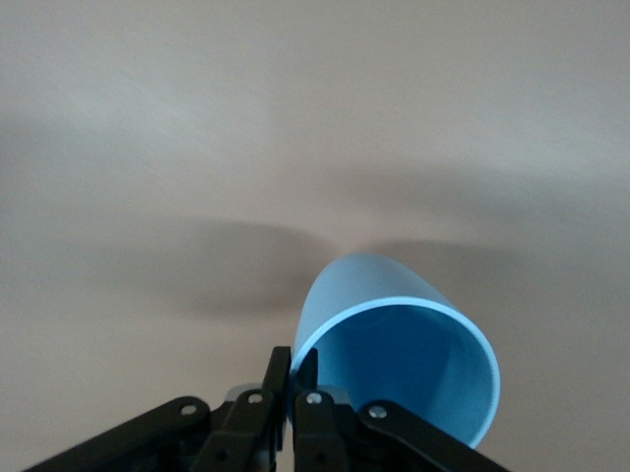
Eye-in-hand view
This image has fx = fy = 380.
**Question:** how far away is point (273, 201) from the camera in this shot
A rough figure will do.
**Answer:** Along the camera's viewing axis, point (273, 201) is 28 cm out.

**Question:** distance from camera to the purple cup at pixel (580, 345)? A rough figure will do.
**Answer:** I can't spot any purple cup.

**Question:** Locate the blue cup with one point.
**Answer:** (408, 364)

